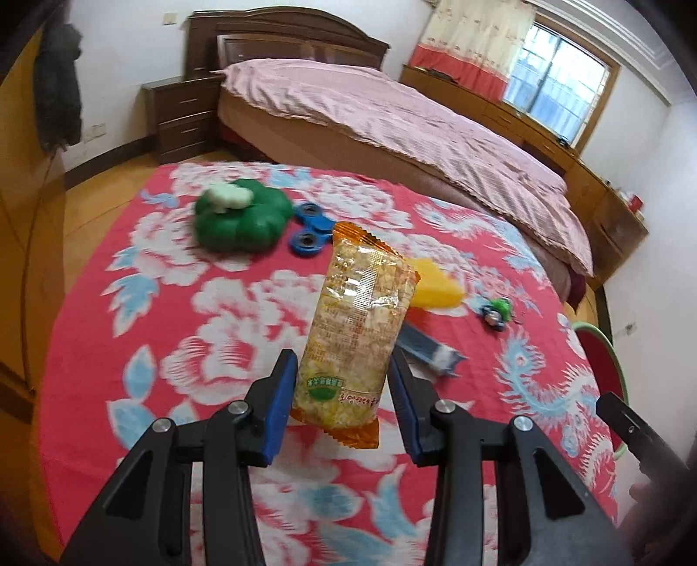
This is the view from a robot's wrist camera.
With a depth crop keeping only points farther than some threshold, which of the green pumpkin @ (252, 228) or the snack packet @ (369, 288) could be kept while the other is removed? Answer: the green pumpkin
Turn the picture a full 360 degrees. Is the green pumpkin now to the left or right of the snack packet @ (369, 288)? Answer: left
Which fits the blank to make this true, farther from or closer to: 'the green pumpkin is ___ the camera than the snack packet @ (369, 288)'? Answer: farther from
Should a gripper that must stay clear of the snack packet @ (369, 288) avoid moving right from the green pumpkin, as seen by the camera? Answer: yes
Where would you grab the cloth @ (163, 327), its right or left side, to pull it in toward the middle of the image? Answer: right
